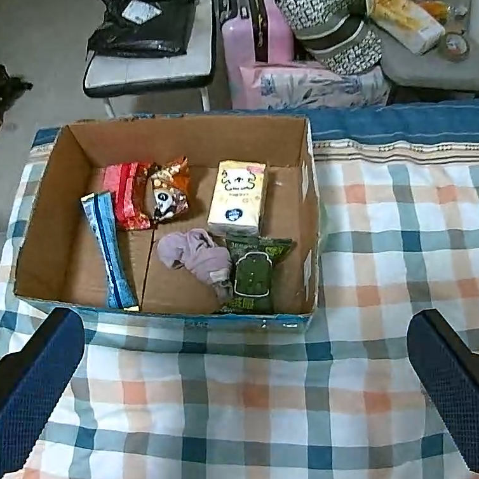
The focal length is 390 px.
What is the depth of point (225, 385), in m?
0.43
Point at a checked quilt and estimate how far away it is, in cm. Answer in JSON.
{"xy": [470, 226], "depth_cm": 51.4}
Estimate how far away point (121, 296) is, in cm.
47.5
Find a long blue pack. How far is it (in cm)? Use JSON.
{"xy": [111, 251], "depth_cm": 48.8}
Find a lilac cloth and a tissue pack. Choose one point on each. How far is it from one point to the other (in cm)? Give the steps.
Lilac cloth: at (197, 255), depth: about 47.4 cm
Tissue pack: at (238, 197), depth: about 50.4 cm
Offset in the image plane: about 8.6 cm
Depth offset = 50.4 - 47.4 = 3.0 cm
Distance = sqrt(offset in the image plane^2 + depth offset^2) = sqrt(8.6^2 + 3.0^2) = 9.1 cm
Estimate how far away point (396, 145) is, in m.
0.59
